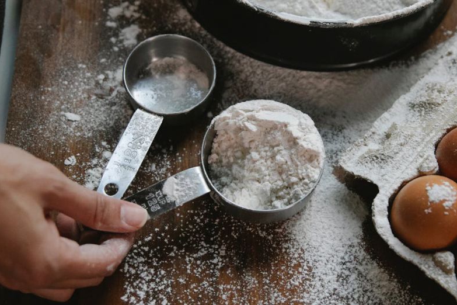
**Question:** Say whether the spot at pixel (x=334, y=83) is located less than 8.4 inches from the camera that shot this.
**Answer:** no

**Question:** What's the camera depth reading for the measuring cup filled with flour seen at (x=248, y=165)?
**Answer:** 17.5 inches

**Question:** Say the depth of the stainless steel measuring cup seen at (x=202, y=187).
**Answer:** 17.5 inches

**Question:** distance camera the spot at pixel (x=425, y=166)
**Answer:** 17.1 inches

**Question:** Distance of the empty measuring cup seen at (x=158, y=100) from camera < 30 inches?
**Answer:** yes

